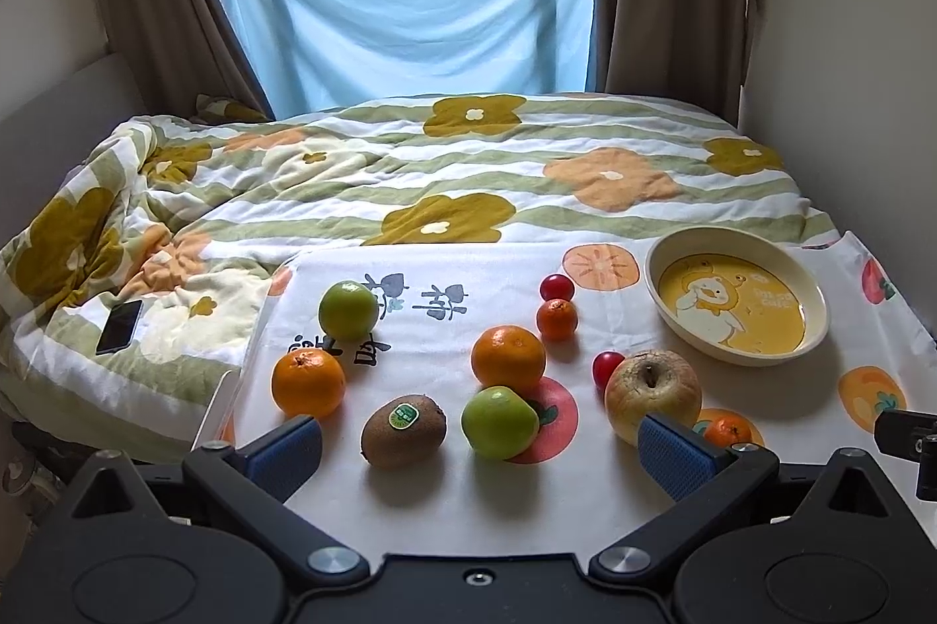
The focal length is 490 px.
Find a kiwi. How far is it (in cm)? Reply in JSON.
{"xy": [405, 431], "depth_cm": 33.3}
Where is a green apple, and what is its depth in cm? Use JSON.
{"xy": [500, 425], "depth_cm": 32.6}
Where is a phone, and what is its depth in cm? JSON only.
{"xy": [118, 329], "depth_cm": 73.1}
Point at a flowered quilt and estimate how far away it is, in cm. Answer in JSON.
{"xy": [181, 216], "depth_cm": 99.7}
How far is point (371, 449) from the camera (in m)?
0.333
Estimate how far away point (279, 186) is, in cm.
107.1
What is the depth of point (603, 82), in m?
1.543
